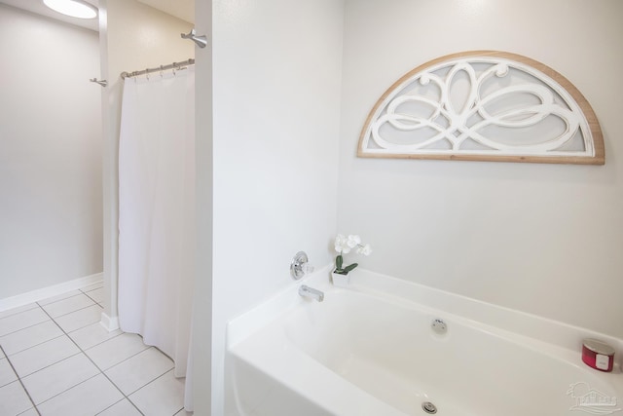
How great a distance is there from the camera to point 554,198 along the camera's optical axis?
129 cm

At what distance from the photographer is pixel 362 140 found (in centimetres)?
178

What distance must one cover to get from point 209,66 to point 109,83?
1408 millimetres

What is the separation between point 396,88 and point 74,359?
269cm

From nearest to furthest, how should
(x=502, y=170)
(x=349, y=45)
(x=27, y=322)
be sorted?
1. (x=502, y=170)
2. (x=349, y=45)
3. (x=27, y=322)

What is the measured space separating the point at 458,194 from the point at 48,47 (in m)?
3.51

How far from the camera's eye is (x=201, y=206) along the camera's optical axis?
113cm

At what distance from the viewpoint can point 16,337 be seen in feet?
6.59

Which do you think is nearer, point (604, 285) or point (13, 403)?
point (604, 285)

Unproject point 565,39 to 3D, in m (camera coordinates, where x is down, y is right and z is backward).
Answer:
(-0.75, 1.12, -1.22)

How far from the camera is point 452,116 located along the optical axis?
1.47 m

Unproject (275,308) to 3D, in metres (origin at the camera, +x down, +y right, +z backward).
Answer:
(0.53, -0.19, -1.45)

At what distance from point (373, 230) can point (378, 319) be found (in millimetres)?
553

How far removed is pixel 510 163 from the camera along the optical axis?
136 cm

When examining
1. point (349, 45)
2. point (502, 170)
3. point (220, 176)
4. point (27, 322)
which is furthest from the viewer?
point (27, 322)

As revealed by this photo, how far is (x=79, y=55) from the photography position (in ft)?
8.51

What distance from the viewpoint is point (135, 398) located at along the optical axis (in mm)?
1561

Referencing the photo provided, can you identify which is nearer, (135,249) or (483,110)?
(483,110)

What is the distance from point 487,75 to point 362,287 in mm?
1396

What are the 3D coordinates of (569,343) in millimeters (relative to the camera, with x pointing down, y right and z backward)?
(638, 1219, -1297)

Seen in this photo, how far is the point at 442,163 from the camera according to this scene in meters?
1.54

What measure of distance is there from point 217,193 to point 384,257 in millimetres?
1162

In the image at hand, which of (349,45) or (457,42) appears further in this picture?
(349,45)
